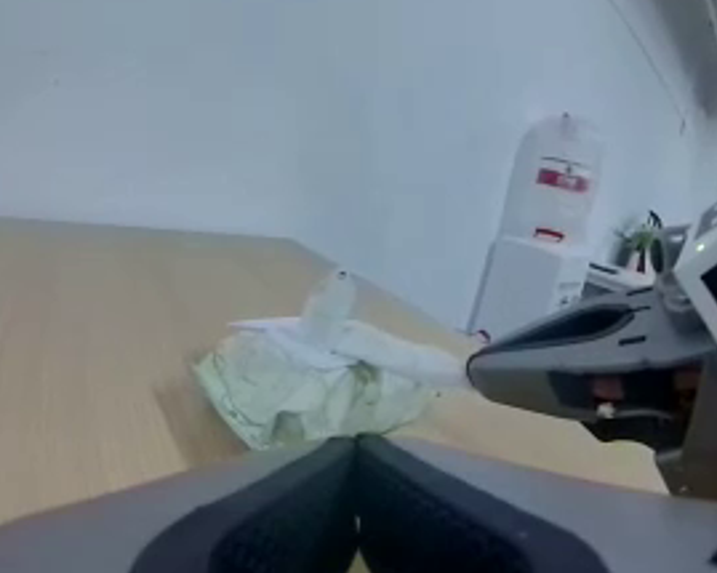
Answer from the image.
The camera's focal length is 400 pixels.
(1) Do you think the spot at pixel (507, 350) or the spot at pixel (214, 267) is closer to the camera?
Solution: the spot at pixel (507, 350)
(2) is the camera less than 40 cm away from the spot at pixel (94, 147)
Solution: nope
(3) Which of the two, the spot at pixel (473, 78) or the spot at pixel (643, 473), is further from the camera?
Solution: the spot at pixel (473, 78)
(4) What's the as-the-crow-flies distance from the spot at pixel (507, 350) to the spot at pixel (94, 147)? A rough figure will do.
Solution: 76 cm
(5) Let me know the depth of the spot at pixel (33, 219). A rough figure will do.
Solution: 59 cm
(6) Estimate the distance between the camera and the spot at pixel (121, 97). A rough figure will do.
Solution: 63 cm
(7) Find the distance between the spot at pixel (214, 267) and the spot at pixel (643, 473). A rough figure will do.
Solution: 60 cm
